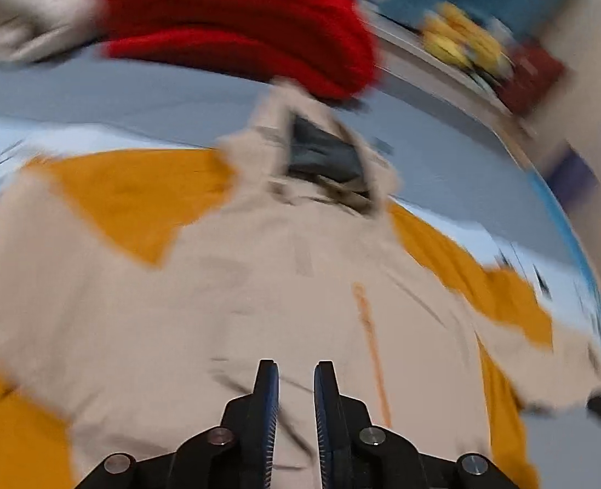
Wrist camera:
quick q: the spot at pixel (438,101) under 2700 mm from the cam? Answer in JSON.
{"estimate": true}
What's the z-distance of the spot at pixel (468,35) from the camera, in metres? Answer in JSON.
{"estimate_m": 1.044}
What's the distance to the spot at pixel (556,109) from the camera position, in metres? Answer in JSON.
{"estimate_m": 1.059}
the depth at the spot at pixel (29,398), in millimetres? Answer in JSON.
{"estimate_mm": 165}
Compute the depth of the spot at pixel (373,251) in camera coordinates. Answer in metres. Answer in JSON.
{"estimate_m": 0.405}
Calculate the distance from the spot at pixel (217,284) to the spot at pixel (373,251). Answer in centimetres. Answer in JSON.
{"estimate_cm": 20.0}
